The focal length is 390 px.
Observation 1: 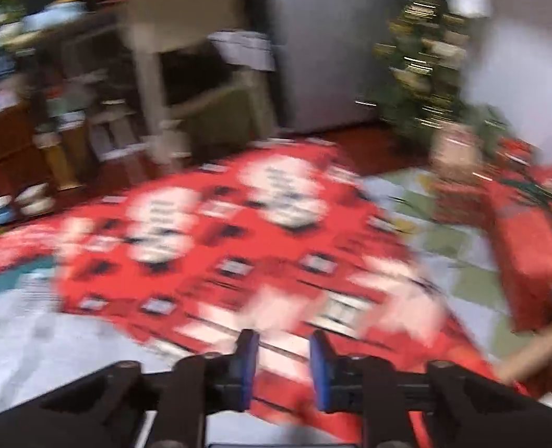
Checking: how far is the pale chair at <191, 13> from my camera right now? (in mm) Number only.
846
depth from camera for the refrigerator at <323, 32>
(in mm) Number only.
1348
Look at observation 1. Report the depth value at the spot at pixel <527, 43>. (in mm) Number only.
843
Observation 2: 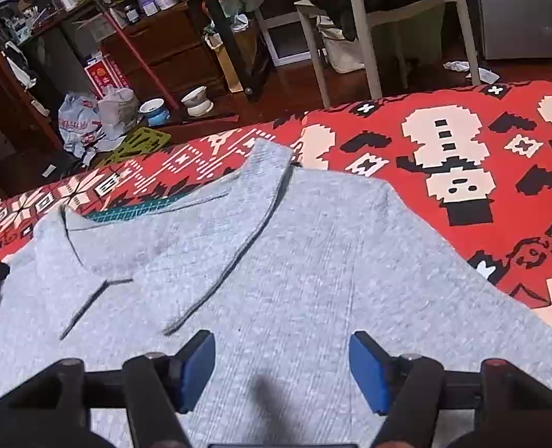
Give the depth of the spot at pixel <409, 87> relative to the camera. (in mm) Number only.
1275
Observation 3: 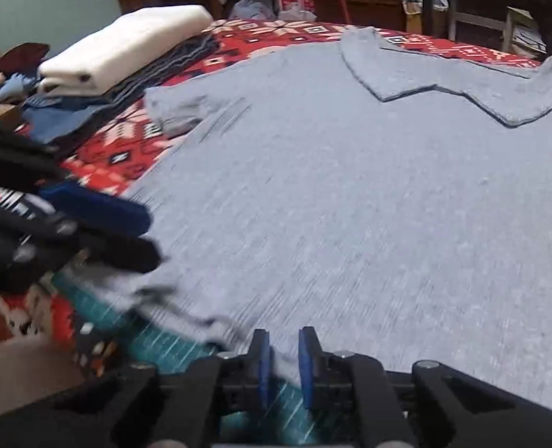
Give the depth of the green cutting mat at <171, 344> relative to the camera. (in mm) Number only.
183
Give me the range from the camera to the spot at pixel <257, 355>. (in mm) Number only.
109
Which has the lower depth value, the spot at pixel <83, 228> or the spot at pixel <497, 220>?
spot at pixel <83, 228>
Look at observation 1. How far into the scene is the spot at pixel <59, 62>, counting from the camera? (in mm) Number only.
1511
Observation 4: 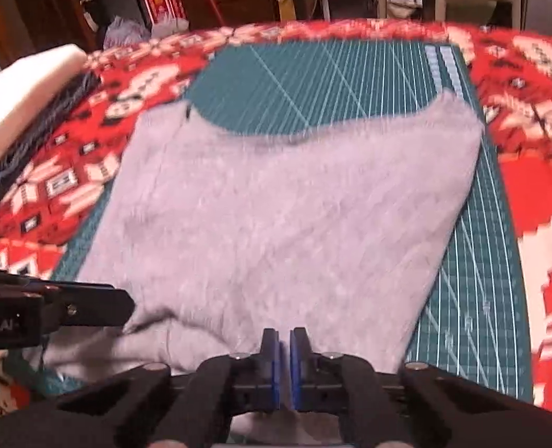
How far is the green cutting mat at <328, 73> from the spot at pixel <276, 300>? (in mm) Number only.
278
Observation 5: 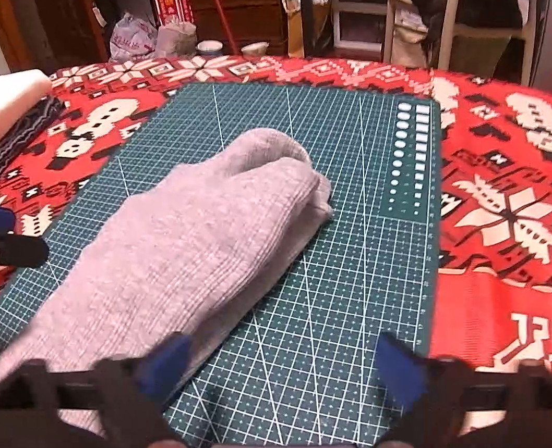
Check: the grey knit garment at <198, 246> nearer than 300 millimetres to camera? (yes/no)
Yes.
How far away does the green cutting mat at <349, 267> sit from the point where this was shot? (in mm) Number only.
235
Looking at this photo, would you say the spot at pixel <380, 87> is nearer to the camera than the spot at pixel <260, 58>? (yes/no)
Yes.
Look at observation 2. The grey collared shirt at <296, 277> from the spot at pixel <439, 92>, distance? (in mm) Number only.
233
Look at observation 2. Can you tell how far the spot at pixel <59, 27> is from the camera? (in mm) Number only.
1894
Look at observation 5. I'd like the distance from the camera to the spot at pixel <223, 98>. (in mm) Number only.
413
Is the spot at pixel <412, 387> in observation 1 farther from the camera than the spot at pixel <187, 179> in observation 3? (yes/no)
No.
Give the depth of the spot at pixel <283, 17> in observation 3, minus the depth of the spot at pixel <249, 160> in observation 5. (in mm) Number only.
1562
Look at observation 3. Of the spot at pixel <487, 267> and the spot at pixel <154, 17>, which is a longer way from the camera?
spot at pixel <154, 17>
